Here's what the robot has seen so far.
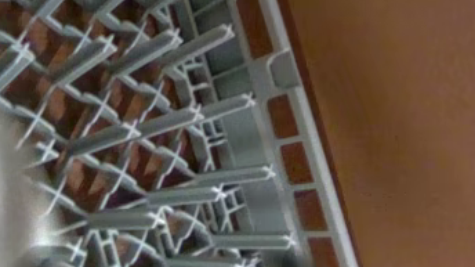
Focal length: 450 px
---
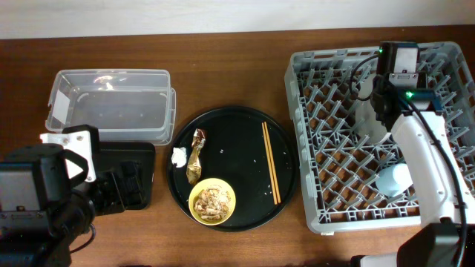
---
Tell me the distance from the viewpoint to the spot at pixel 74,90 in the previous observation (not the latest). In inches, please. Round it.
13
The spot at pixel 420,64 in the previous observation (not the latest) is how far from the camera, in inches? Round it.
19
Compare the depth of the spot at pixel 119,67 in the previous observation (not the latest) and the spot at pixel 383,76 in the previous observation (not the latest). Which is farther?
spot at pixel 383,76 in the previous observation (not the latest)
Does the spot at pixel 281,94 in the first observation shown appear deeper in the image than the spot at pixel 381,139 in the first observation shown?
No.
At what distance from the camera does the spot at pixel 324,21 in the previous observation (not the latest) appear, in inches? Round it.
21
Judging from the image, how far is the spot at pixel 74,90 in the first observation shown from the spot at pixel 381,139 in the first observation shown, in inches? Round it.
13
